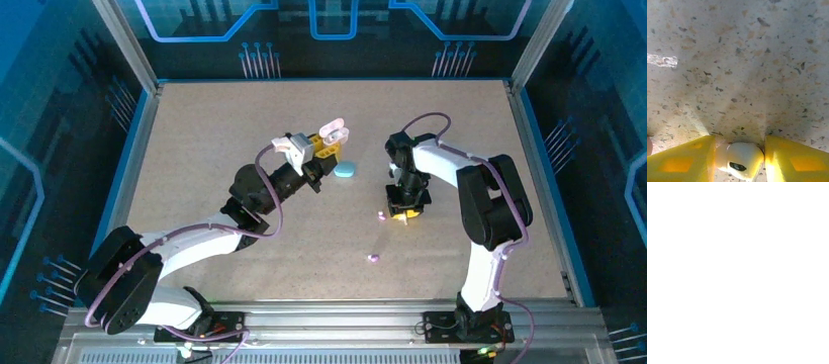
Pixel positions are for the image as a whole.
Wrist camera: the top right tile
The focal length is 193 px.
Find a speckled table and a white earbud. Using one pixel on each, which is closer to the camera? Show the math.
Speckled table: pixel (775, 42), depth: about 6.2 cm
White earbud: pixel (743, 161), depth: about 8.4 cm
Comparison: 6.2 < 8.4
Closer to the camera: speckled table
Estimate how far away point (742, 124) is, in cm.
8.5
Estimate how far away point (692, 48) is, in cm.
6.5
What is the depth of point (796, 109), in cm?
7.8
